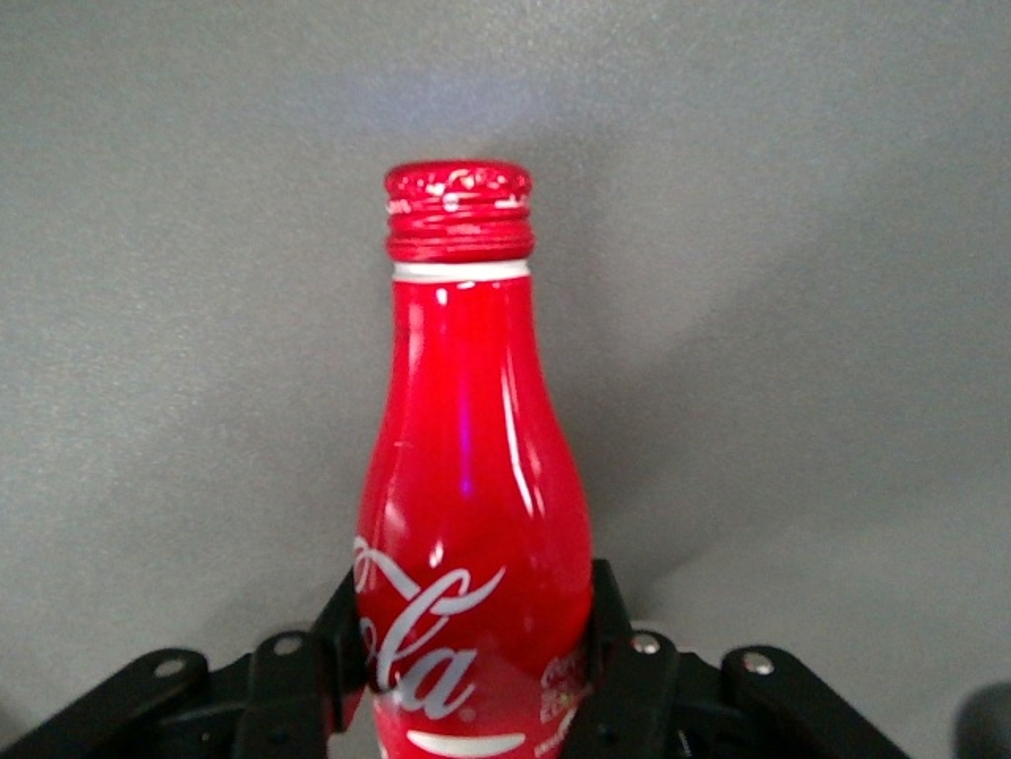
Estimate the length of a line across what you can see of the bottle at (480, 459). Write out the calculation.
Actual size ≈ 3.7 cm
Endpoints: (372, 459), (572, 459)
Size in the image = 572 - 372 = 200 px
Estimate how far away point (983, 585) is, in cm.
17.1
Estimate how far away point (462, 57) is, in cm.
13.6
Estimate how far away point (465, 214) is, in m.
0.100
